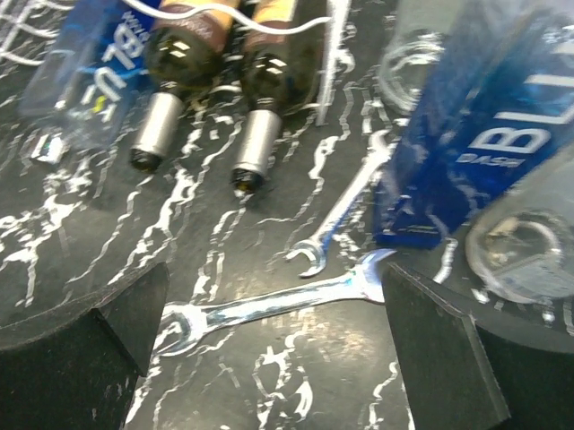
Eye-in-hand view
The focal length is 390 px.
- If the arm must grab whichever item is horizontally nearer the left edge of the image, which does it take, the wine bottle @ [282, 57] or the blue bottle @ [549, 62]?
(A) the blue bottle
(B) the wine bottle
- B
- If someone at the camera is told to take the leftmost of the two, which do they pick, the blue bottle @ [549, 62] or the wine bottle @ [282, 57]?
(A) the blue bottle
(B) the wine bottle
- B
